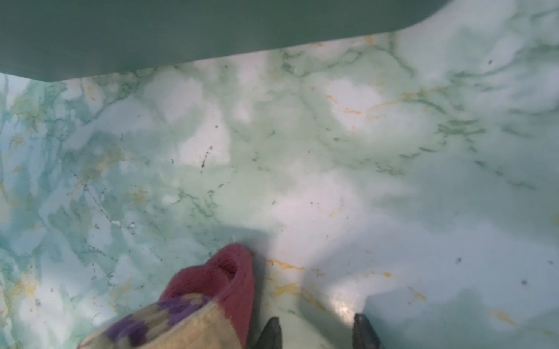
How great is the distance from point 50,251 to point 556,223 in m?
0.318

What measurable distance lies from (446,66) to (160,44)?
0.114 meters

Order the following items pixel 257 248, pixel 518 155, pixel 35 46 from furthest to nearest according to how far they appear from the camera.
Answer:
pixel 35 46 → pixel 257 248 → pixel 518 155

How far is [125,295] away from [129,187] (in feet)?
0.217

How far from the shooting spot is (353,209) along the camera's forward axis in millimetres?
94

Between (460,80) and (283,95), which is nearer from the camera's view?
(460,80)

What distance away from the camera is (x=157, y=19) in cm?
9.6

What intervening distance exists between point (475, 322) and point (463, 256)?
0.066ft

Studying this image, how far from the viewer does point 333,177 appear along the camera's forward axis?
9.9cm

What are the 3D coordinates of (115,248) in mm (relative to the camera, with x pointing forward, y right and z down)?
(183, -106, 47)

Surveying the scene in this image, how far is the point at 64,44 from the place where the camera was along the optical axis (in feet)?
0.437

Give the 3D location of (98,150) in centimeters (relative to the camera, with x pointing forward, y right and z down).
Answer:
(19.4, -12.1, -1.5)

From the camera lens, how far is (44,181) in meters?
0.238

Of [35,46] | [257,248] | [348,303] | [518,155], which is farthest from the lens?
[35,46]

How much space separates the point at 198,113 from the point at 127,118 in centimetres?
6.3

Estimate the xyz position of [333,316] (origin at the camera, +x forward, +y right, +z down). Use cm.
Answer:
(9.7, 2.3, 5.4)

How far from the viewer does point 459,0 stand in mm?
76

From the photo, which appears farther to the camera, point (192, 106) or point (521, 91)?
point (192, 106)

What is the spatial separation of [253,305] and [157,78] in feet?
0.427

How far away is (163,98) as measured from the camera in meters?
0.156

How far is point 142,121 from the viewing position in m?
0.167

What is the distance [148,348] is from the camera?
0.086 metres

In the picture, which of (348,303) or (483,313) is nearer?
(483,313)
